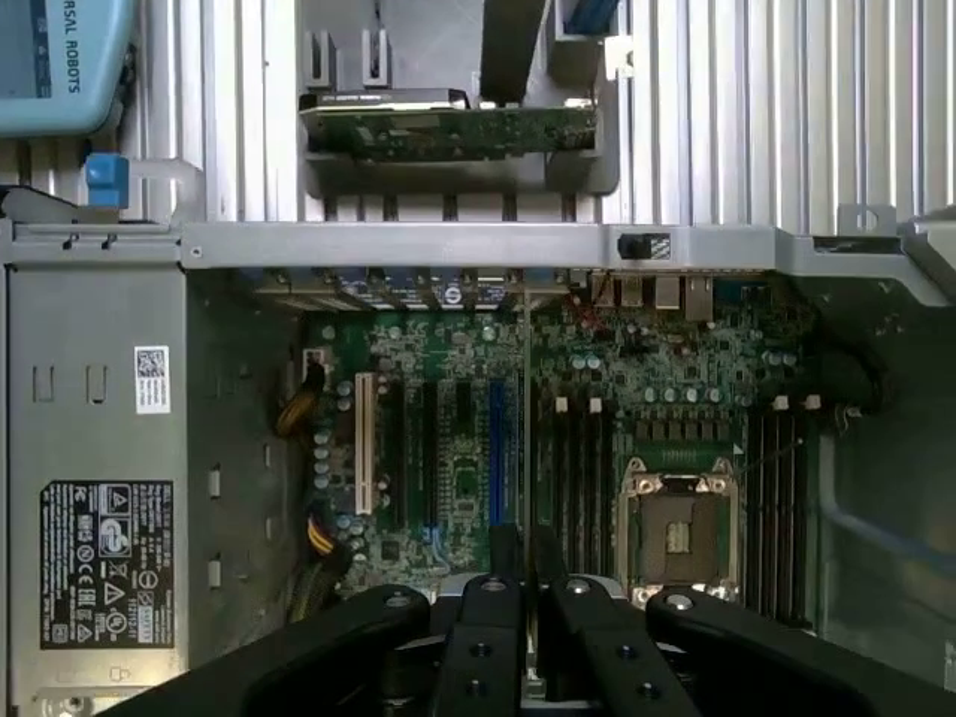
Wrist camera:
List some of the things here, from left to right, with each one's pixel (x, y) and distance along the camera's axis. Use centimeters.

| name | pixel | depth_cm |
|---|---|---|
| open metal computer chassis | [78, 295] | 22.0 |
| green expansion card | [363, 135] | 33.2 |
| green expansion card | [625, 432] | 37.1 |

